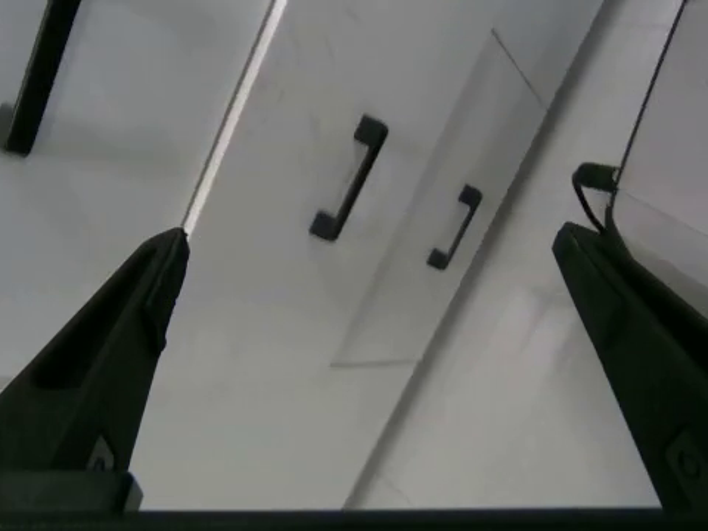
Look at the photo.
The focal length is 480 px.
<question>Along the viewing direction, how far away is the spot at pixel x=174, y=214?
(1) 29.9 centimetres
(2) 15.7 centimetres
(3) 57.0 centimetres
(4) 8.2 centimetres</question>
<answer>(1)</answer>
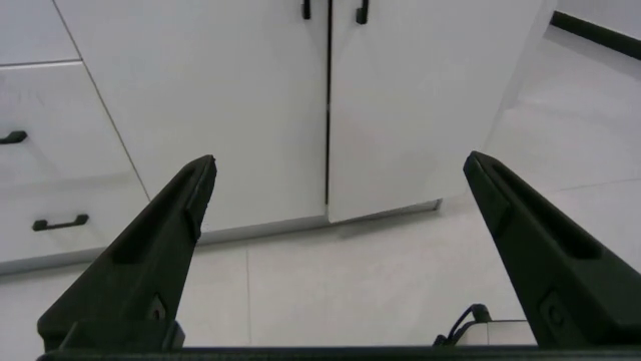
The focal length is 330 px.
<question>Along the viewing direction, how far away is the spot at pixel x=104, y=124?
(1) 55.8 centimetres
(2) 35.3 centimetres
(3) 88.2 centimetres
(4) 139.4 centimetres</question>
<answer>(1)</answer>
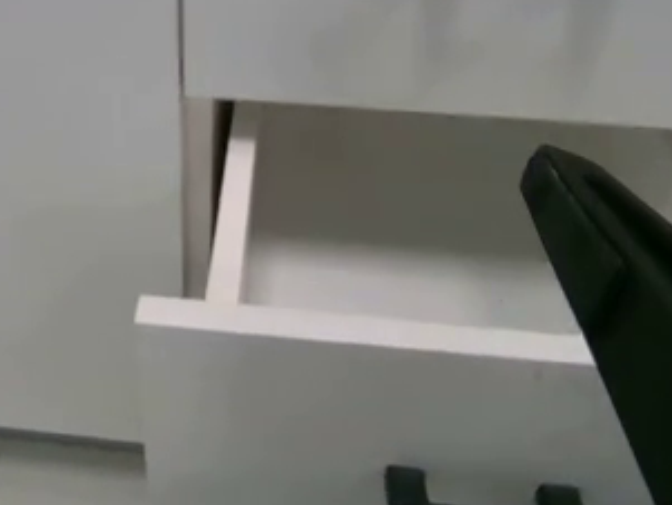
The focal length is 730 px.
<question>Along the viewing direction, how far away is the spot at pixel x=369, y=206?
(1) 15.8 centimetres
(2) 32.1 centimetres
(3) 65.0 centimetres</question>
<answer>(3)</answer>
